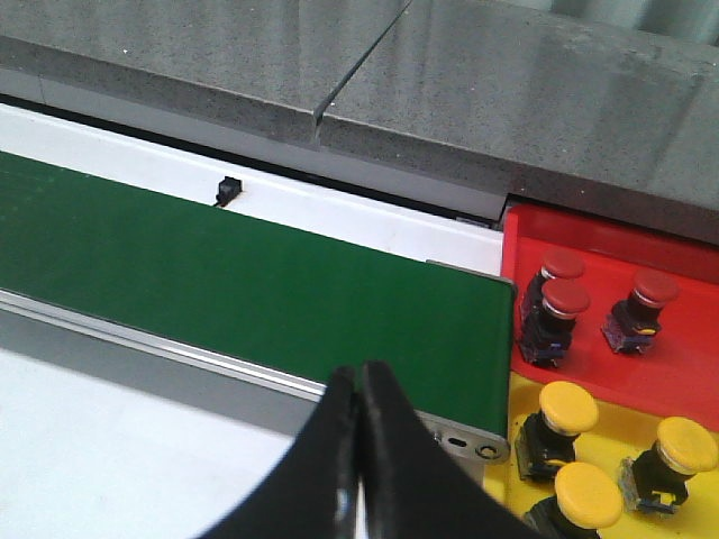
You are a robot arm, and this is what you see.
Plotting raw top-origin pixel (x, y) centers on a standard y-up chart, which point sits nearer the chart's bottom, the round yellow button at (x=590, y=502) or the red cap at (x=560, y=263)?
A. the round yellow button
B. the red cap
B
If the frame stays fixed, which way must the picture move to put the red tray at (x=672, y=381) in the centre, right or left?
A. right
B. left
B
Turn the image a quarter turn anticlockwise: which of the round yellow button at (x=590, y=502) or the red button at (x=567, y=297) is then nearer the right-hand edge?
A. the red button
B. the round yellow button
B
